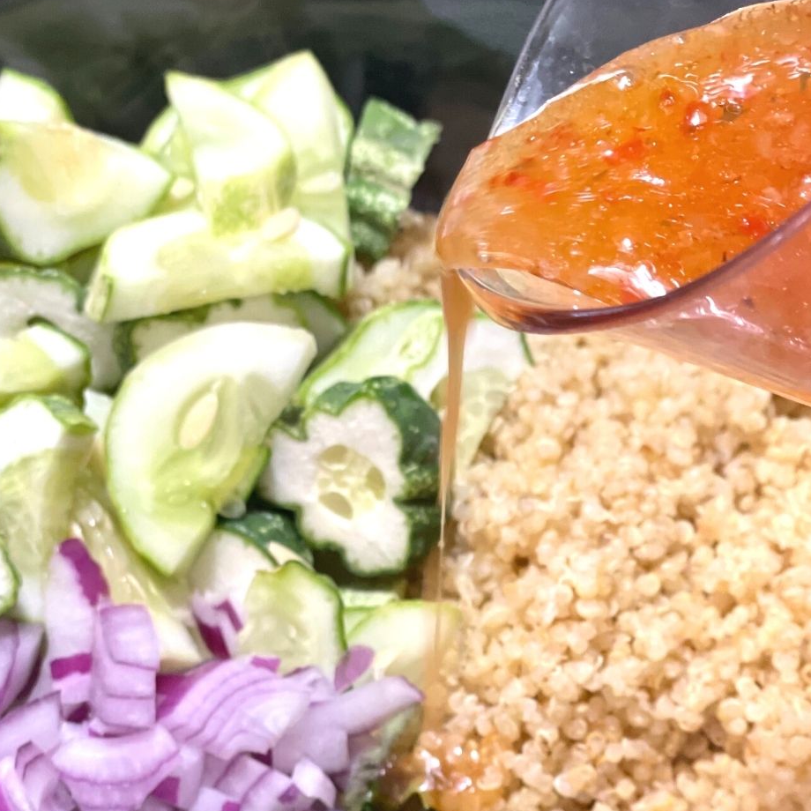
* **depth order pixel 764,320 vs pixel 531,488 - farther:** pixel 531,488
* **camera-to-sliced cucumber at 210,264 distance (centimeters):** 25.8
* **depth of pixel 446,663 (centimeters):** 25.2
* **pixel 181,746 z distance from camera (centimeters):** 23.5
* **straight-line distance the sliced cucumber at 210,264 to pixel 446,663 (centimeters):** 6.6
